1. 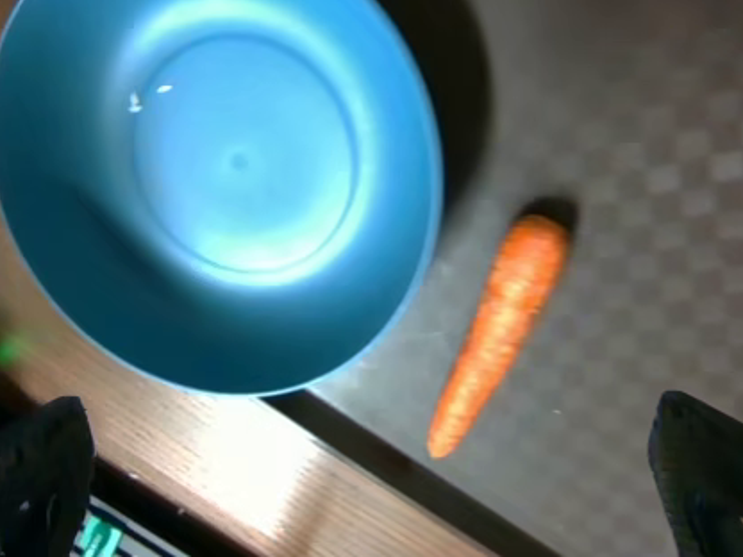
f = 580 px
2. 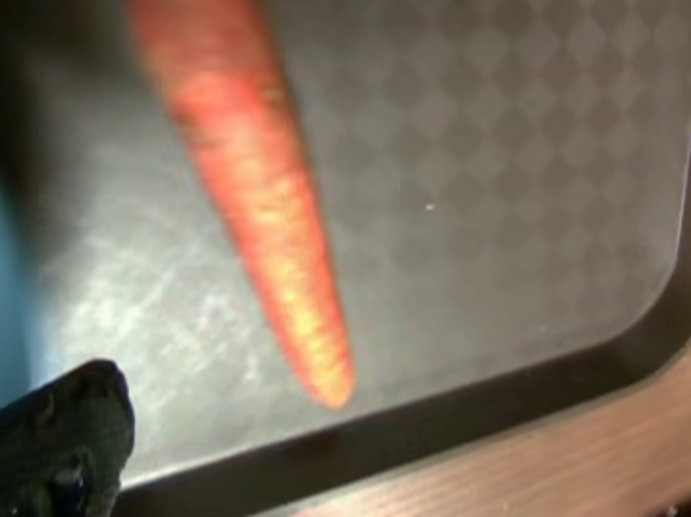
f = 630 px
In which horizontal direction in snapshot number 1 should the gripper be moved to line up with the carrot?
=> right
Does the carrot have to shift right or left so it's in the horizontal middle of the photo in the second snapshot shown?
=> right
